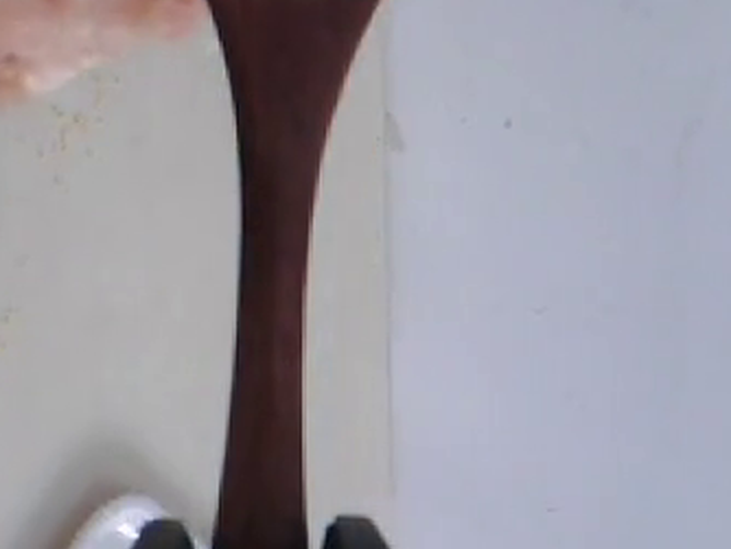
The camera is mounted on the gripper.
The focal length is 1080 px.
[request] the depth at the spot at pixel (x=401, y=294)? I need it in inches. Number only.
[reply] 23.8
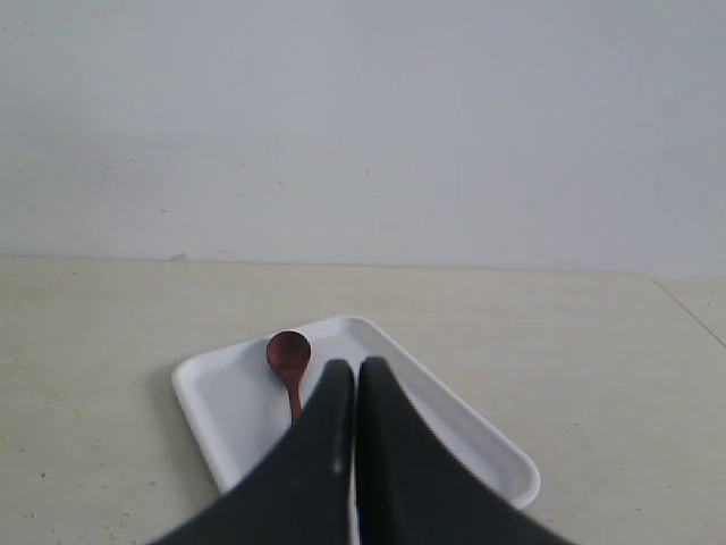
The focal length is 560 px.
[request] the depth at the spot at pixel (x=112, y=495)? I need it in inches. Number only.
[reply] 14.5
